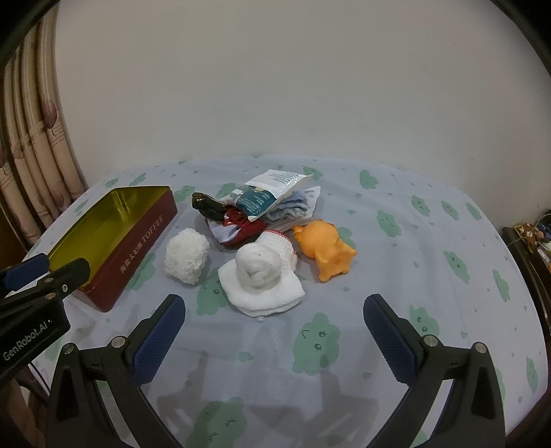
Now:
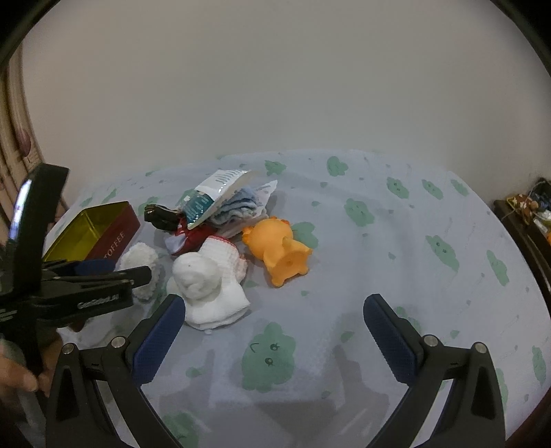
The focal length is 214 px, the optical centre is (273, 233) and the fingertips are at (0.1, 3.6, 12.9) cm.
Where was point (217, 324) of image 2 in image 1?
[270, 311]
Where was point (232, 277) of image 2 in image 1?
[290, 269]
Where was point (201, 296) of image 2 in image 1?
[262, 285]
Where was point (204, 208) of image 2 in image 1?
[266, 203]
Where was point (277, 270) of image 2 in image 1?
[327, 266]
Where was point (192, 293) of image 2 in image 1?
[255, 281]
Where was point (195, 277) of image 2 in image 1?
[263, 265]
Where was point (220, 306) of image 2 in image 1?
[276, 295]
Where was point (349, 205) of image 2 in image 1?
[380, 217]
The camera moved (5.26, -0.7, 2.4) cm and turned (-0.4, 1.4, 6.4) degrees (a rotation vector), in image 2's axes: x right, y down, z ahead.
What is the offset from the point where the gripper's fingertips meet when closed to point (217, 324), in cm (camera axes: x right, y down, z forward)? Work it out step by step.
Match in image 1: (270, 311)
Lens distortion: too large to triangulate
Depth ≈ 17.9 cm
Right of the camera ≈ -5.2 cm
Down from the camera ≈ 8.3 cm
From the fingertips = (right, down, depth) − fingertips = (-5.2, 8.3, 17.9) − (0.1, 3.6, 12.9) = (-5.3, 4.7, 5.0) cm
If I closed now, would that point be between the fingertips? no
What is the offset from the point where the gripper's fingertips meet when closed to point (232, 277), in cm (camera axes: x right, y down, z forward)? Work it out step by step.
Match in image 1: (290, 269)
Lens distortion: small
With the camera's turn undone = (290, 269) rotated by (0.4, -1.4, -6.4) degrees = (289, 266)
Shift in x = 289 − 232 = 57 px
Pixels from centre = 289 − 273 = 16 px
Depth = (focal length × move right − pixels from centre × move ahead) ÷ shift = (214 × 5.26 − 16 × 2.4) ÷ 57 = (1125.64 − 38.4) ÷ 57 = 1087.24 ÷ 57 = 19.1 cm
Right of the camera ≈ -3.8 cm
Down from the camera ≈ 4.0 cm
From the fingertips = (right, down, depth) − fingertips = (-3.8, 4.0, 19.1) − (0.1, 3.6, 12.9) = (-3.9, 0.4, 6.2) cm
If I closed now, would that point be between the fingertips? no
